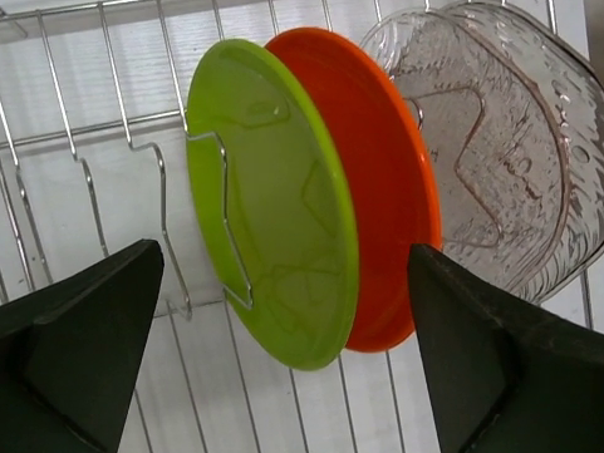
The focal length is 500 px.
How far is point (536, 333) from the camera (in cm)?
7.8
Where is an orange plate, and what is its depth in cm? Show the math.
Position in the image: (366, 114)
Opposite edges: (329, 31), (410, 333)
Apparent size = √((410 − 329)² + (333 − 31)²) = 313 px
Physical size ≈ 12.1 cm
Depth = focal length × physical size / apparent size = 500 × 12.1 / 313 = 19.3 cm
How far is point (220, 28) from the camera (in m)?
0.286
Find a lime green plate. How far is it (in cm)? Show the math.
Position in the image: (290, 208)
Opposite edges: (232, 40), (314, 368)
Apparent size = √((314 − 232)² + (368 − 40)²) = 338 px
Physical size ≈ 13.6 cm
Depth = focal length × physical size / apparent size = 500 × 13.6 / 338 = 20.1 cm
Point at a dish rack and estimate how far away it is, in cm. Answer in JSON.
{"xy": [73, 162], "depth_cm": 28.2}
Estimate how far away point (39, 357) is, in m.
0.082
